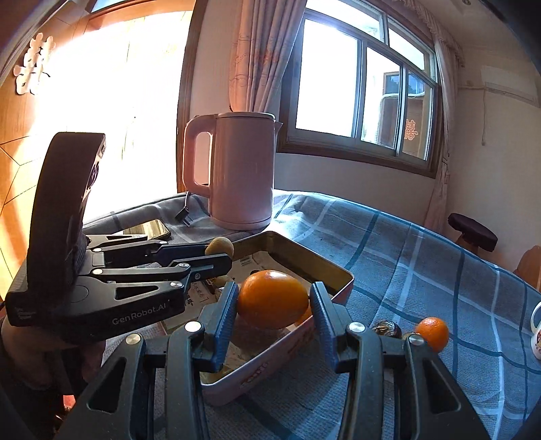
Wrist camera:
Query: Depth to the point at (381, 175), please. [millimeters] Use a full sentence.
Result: Along the camera's viewing axis, the point at (381, 175) is 1445 millimeters out.
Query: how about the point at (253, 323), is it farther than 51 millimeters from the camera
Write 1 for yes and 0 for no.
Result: 1
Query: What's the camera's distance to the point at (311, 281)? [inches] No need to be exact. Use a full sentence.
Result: The z-distance from the camera to the point at (311, 281) is 11 inches.
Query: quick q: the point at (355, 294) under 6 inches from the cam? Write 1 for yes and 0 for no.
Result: 0
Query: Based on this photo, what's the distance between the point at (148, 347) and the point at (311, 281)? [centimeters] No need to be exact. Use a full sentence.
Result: As the crow flies, the point at (148, 347) to the point at (311, 281) is 24 centimeters.
